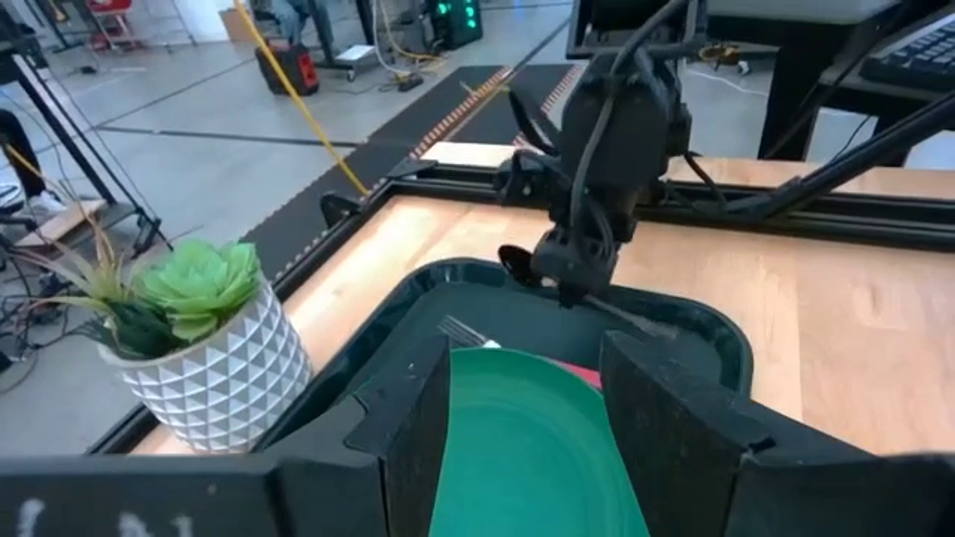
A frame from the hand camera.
Relative to where the gripper currently aims, the plate at (534,479) lies three centimetres to the right and twenty-one centimetres down.
From the viewpoint of this photo, the plate at (534,479) is thirty-six centimetres away.
